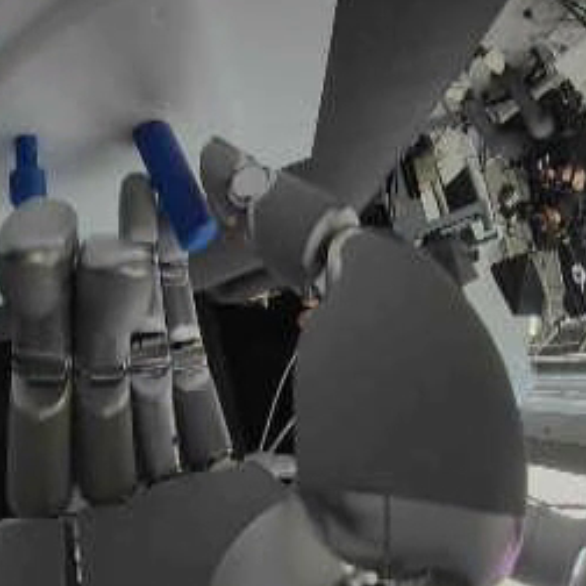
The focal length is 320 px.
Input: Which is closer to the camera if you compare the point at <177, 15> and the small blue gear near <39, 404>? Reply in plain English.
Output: No small blue gear in view, so I can't say.
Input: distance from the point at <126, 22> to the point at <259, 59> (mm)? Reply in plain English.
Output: The point at <126, 22> and the point at <259, 59> sit about 56 millimeters from each other.
